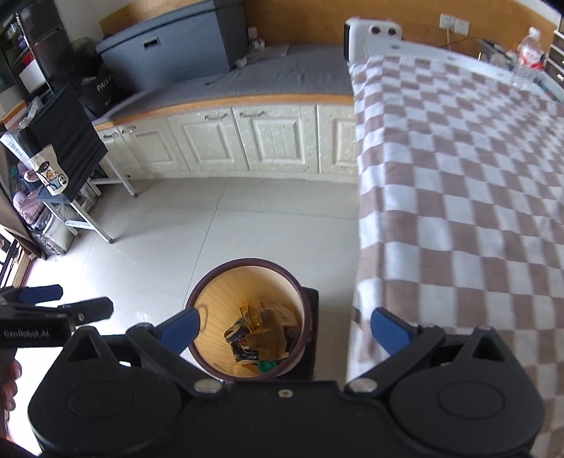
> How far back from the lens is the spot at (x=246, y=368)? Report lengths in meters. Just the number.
0.577
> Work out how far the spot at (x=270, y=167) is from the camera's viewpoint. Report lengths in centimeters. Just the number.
127.0
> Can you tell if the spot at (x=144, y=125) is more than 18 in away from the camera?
Yep.
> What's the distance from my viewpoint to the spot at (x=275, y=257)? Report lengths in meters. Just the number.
1.092
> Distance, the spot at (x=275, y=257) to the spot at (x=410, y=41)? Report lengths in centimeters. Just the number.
129.7
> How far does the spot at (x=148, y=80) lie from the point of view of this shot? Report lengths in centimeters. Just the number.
109.0
